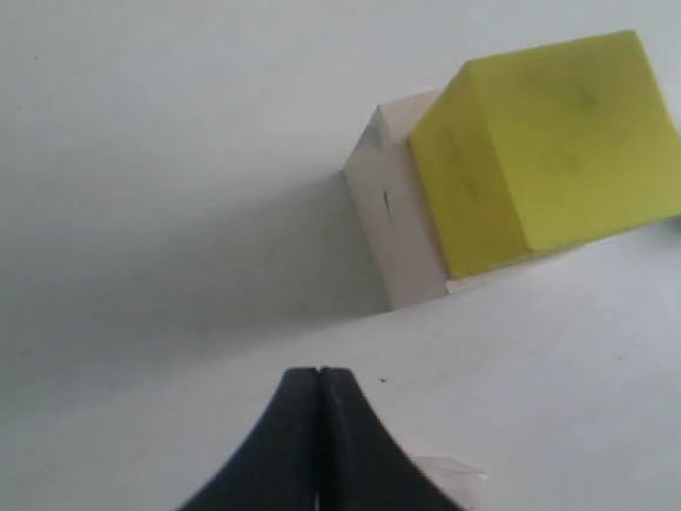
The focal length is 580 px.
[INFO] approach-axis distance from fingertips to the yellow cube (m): 0.07
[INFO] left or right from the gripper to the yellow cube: right
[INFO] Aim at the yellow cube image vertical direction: up
